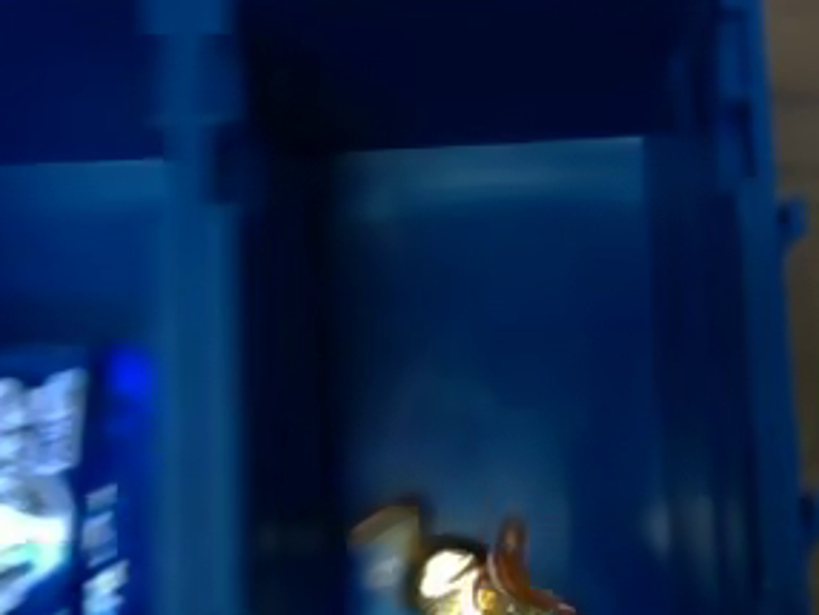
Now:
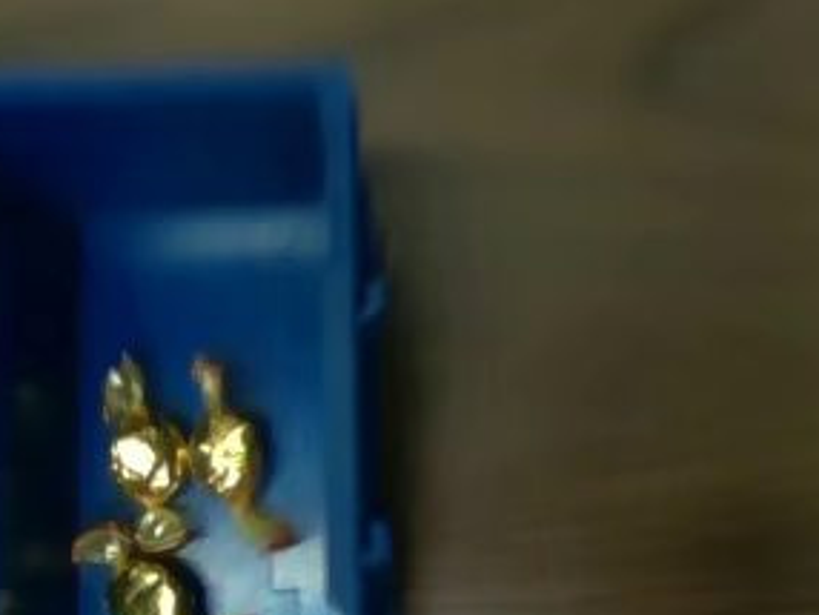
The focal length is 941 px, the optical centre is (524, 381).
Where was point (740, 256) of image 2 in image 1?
out of view
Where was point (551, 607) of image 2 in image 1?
out of view
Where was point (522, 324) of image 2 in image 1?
out of view
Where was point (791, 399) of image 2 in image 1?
out of view
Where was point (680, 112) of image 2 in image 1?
out of view
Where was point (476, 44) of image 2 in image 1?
out of view
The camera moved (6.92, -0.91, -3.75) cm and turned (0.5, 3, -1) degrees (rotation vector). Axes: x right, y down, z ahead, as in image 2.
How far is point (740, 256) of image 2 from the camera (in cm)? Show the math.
Same point in image 1: out of view, so can't triangulate
Depth ~ 28.9 cm
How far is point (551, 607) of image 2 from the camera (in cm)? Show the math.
Same point in image 1: out of view, so can't triangulate
Depth ~ 27.1 cm
